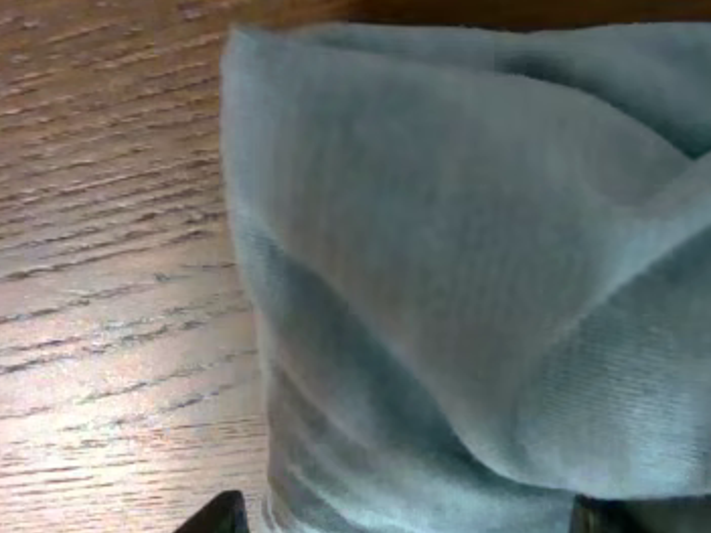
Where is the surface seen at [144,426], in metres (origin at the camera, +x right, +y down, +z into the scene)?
(-0.039, 0.030, 0.126)

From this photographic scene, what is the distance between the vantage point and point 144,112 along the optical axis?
0.095m

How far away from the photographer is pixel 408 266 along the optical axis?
0.082m

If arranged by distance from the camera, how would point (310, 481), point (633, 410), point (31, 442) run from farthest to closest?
1. point (31, 442)
2. point (310, 481)
3. point (633, 410)

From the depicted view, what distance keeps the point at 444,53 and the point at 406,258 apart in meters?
0.026

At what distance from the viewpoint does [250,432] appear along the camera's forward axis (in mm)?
125

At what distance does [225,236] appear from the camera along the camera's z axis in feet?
0.341

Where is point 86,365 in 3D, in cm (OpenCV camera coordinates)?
(-4.7, 1.8, 11.9)

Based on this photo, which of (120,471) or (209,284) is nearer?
(209,284)

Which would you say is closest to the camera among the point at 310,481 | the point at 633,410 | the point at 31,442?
the point at 633,410

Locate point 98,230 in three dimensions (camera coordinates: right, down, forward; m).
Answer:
(-0.039, -0.006, 0.105)

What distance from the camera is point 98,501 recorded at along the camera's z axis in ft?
0.453

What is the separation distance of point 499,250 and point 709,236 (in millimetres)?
24

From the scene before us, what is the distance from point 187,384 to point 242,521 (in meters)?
0.035

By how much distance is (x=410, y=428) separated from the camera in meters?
0.090

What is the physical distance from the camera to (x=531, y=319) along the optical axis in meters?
0.078

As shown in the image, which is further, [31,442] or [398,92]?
[31,442]

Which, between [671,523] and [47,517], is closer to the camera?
[671,523]

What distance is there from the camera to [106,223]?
105mm

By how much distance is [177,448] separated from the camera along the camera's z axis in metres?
0.129

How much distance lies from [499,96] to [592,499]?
2.09 inches
